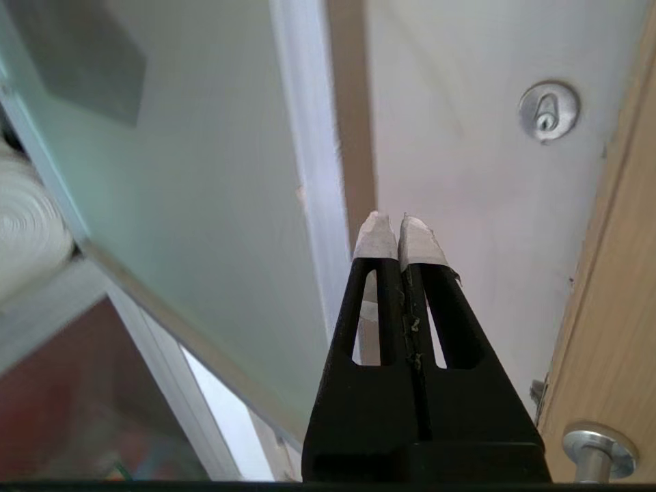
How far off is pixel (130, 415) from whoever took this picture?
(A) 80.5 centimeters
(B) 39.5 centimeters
A
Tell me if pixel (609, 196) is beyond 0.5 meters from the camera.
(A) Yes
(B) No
B
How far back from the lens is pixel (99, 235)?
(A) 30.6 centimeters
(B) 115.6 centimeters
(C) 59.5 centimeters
C
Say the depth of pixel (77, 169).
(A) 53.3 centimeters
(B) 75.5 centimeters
A
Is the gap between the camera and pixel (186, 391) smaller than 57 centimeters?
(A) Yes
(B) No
B
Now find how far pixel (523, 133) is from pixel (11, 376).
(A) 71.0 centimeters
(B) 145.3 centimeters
A
